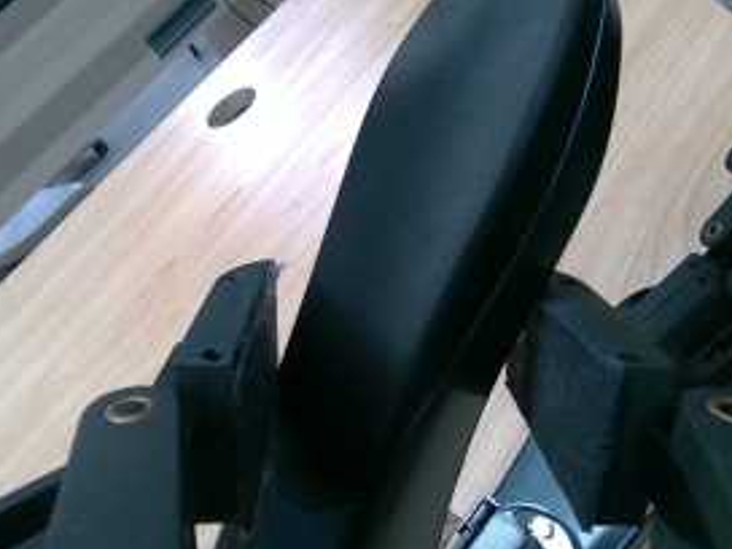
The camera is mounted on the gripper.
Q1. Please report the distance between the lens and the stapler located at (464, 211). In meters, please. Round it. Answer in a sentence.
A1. Measured from the camera, the stapler located at (464, 211) is 0.08 m away.

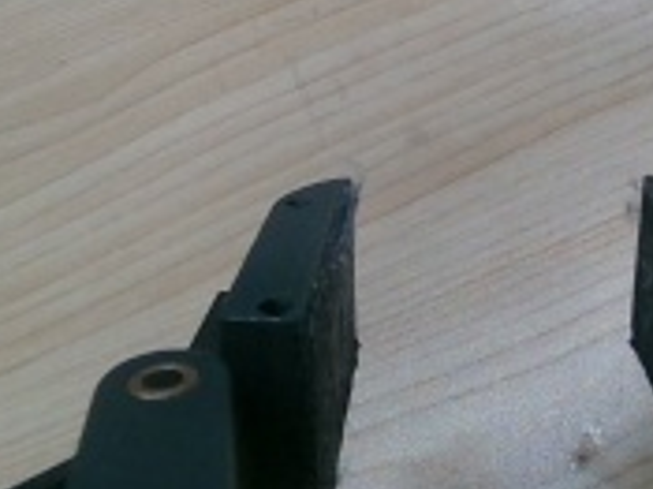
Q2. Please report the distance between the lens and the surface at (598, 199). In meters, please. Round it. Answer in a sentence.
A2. Measured from the camera, the surface at (598, 199) is 0.17 m away.

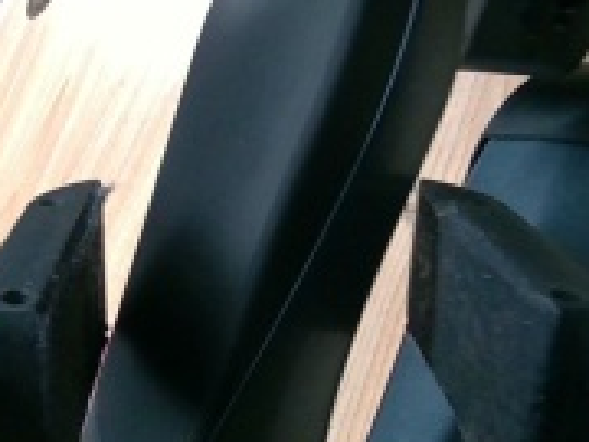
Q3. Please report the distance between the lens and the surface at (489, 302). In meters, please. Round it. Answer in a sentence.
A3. Measured from the camera, the surface at (489, 302) is 0.08 m away.

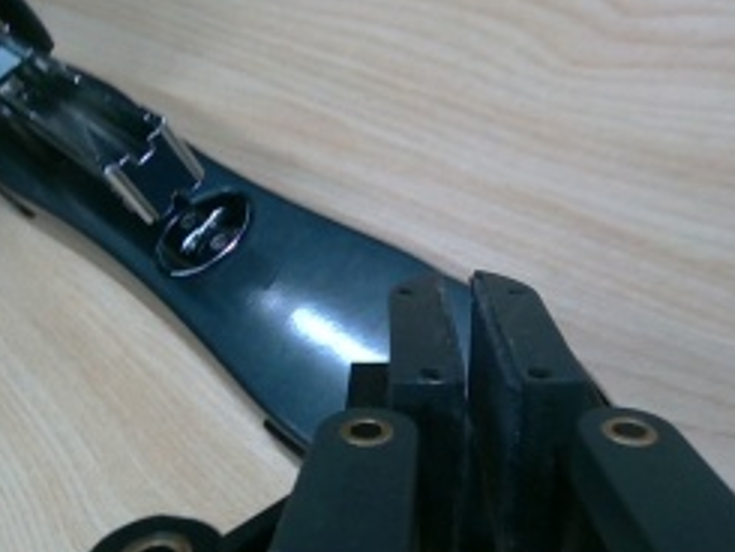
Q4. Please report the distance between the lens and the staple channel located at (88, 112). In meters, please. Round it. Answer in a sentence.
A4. Measured from the camera, the staple channel located at (88, 112) is 0.17 m away.

